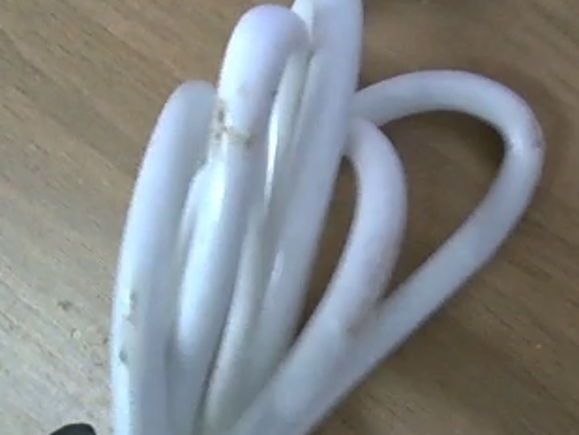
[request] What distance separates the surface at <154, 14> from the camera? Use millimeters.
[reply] 148 mm
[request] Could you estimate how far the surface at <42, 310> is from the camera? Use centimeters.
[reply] 15.7 cm
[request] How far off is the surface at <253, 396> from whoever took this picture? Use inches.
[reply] 4.7 in
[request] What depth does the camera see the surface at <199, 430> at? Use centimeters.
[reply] 11.7 cm
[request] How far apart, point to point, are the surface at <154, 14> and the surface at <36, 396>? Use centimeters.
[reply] 8.0 cm
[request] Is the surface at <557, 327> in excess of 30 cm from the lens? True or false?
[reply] false
